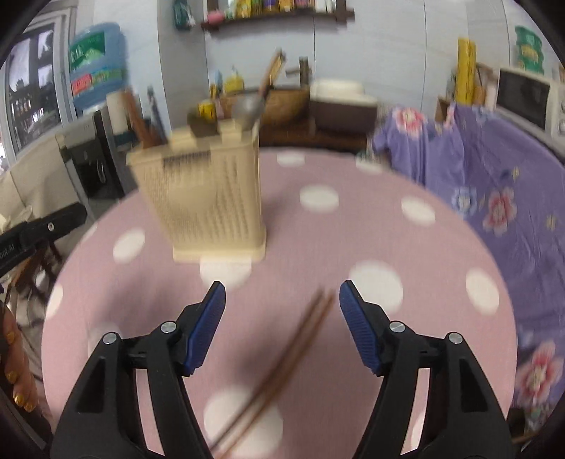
### how about pixel <389, 307>, is it farther than 50 centimetres from the camera
(yes/no)
No.

### how about pixel <307, 320>, is it farther than 30 centimetres from the camera
(yes/no)
No.

### how about pixel <437, 250>, is it farther than 10 centimetres from the camera
(yes/no)
Yes.

